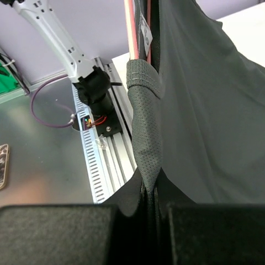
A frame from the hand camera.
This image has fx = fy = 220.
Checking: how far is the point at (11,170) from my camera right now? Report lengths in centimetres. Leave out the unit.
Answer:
63.0
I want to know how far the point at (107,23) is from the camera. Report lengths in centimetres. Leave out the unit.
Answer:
78.3
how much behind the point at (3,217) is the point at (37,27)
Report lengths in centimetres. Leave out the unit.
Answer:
44.3
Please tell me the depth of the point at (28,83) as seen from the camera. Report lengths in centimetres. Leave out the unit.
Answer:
86.1
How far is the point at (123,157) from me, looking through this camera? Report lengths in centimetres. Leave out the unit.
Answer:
55.5
